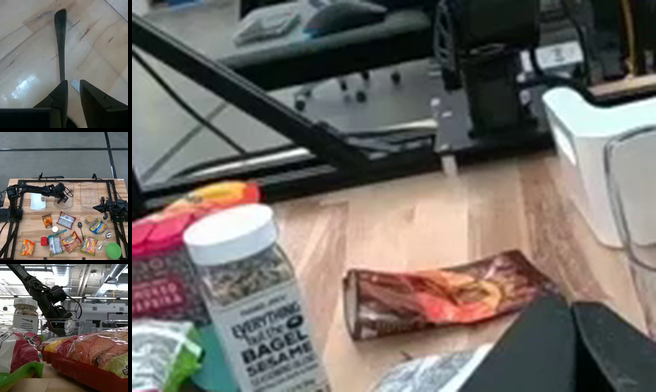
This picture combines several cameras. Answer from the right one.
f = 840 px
Which of these is closer to the viewer: the point at x=626, y=99 or the point at x=293, y=295?
=> the point at x=293, y=295
Seen from the camera, which is farther off, the point at x=628, y=272 or the point at x=275, y=321?
=> the point at x=628, y=272
What depth does the camera see the seasoning bottle at pixel x=254, y=333 at?
=> 435 mm
Which is further off, the point at x=593, y=258 or the point at x=205, y=4?
=> the point at x=205, y=4
Does the point at x=502, y=323 fall at a range of less than 200 mm from the camera?
=> no
Let me check the distance from the point at x=275, y=321 to the seasoning bottle at pixel x=254, y=333.
=> 12 mm
what's the real distance the point at x=628, y=272 to the point at x=593, y=258
=> 32 mm
